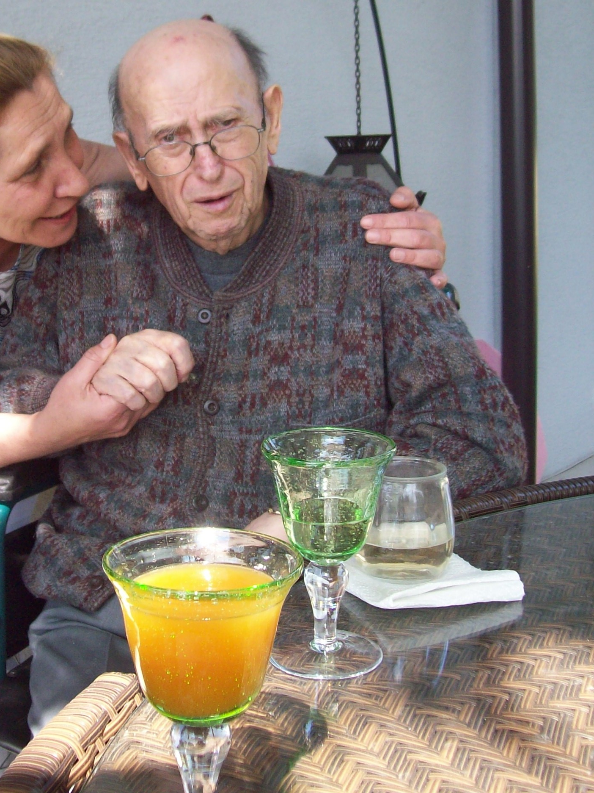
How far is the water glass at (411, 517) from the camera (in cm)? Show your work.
Opposite edges: (404, 456), (404, 578)
True span: about 10.6 cm
Span in pixels = 578 - 456 = 122 px
Focal length: about 1140 px
Depth = focal length * true span / span in pixels = 1140 * 10.6 / 122 = 99.0 cm
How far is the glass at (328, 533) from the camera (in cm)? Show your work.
Opposite edges: (328, 427), (328, 679)
True span: about 18.6 cm
Span in pixels = 679 - 427 = 252 px
Depth = focal length * true span / span in pixels = 1140 * 18.6 / 252 = 84.1 cm
